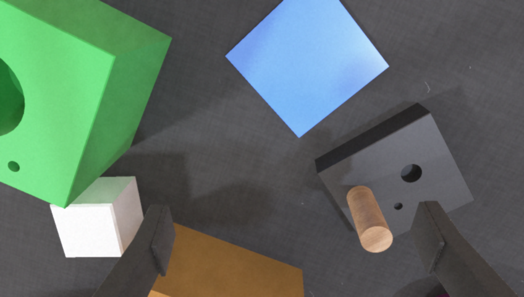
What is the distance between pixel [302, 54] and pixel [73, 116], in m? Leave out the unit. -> 0.12
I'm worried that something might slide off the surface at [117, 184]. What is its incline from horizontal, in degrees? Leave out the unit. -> 90
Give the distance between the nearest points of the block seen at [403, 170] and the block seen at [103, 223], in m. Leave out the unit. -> 0.12
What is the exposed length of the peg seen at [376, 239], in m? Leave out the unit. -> 0.04
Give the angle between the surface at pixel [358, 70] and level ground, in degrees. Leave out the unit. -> 0
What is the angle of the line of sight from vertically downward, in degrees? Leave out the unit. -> 22
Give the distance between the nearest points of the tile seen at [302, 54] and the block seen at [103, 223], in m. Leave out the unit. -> 0.10
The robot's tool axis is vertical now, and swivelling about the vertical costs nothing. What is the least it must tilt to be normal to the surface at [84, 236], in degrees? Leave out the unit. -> 0
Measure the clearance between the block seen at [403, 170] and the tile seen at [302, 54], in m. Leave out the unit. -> 0.02
